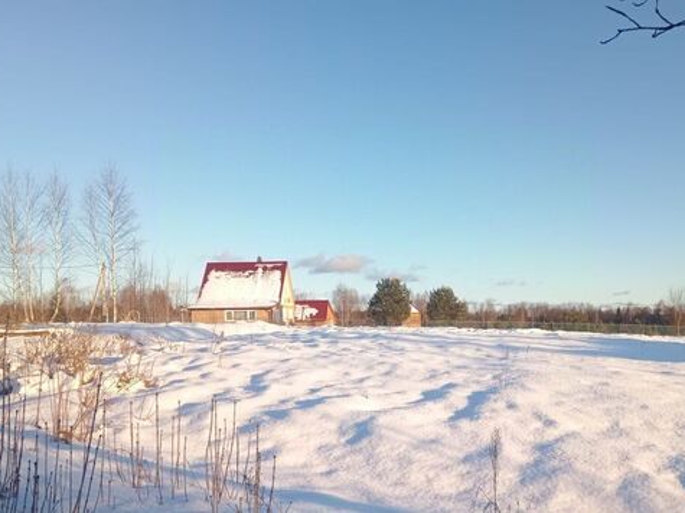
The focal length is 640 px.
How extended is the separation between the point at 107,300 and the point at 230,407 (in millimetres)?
27599

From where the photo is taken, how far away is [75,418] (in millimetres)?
6691

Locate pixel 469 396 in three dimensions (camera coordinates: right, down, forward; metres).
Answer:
(1.42, 1.57, 7.10)

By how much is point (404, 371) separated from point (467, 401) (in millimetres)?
1838

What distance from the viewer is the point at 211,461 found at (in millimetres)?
5644

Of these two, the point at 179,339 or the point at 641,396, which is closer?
the point at 641,396

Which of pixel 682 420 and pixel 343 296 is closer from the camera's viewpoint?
pixel 682 420

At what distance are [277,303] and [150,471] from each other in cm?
3174

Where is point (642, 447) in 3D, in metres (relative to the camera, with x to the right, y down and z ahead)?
(2.59, 1.65, 5.43)

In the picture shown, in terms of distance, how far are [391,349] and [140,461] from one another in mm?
6394

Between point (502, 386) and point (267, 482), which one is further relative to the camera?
point (502, 386)

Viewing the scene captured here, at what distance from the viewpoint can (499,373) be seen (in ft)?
26.7

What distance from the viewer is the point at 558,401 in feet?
22.0

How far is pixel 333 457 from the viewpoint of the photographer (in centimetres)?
572

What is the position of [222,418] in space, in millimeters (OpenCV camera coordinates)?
(-1221, 1662, 6649)

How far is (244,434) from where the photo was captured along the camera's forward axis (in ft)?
20.6

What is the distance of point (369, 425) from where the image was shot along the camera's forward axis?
20.5ft

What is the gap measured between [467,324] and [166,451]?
31.6 m

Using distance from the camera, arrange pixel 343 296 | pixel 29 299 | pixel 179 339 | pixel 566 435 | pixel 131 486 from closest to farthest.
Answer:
pixel 131 486 < pixel 566 435 < pixel 179 339 < pixel 29 299 < pixel 343 296

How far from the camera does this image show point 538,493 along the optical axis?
4816mm

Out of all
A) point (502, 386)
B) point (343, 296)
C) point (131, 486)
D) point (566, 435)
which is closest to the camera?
point (131, 486)

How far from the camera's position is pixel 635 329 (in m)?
32.8

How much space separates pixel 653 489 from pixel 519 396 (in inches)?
87.2
